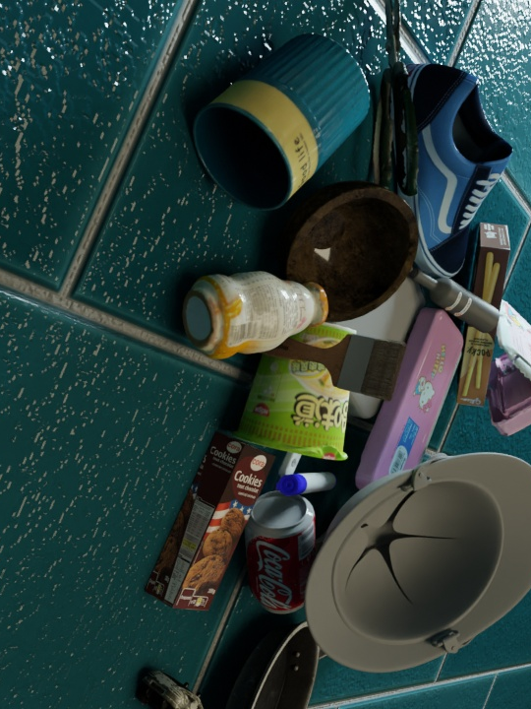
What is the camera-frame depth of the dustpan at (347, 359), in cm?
86.4
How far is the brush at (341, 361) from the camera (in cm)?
70.3
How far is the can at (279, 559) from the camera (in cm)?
83.0
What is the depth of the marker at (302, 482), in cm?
84.3
